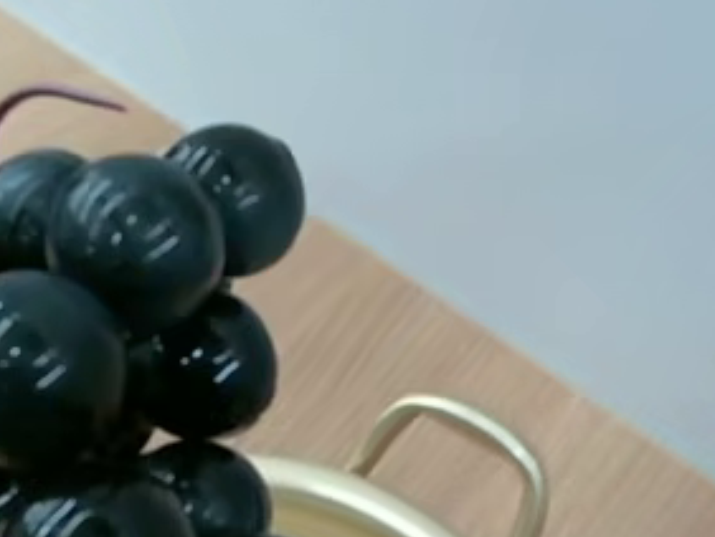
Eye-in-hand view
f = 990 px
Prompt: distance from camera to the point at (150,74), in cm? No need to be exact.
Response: 45 centimetres

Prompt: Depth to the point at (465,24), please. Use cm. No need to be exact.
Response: 32 centimetres

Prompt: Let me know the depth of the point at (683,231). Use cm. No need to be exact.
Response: 30 centimetres

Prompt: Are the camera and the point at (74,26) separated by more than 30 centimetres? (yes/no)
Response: yes

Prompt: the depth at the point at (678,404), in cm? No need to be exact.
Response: 35 centimetres

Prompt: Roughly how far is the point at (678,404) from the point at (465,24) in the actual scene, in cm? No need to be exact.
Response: 15 centimetres

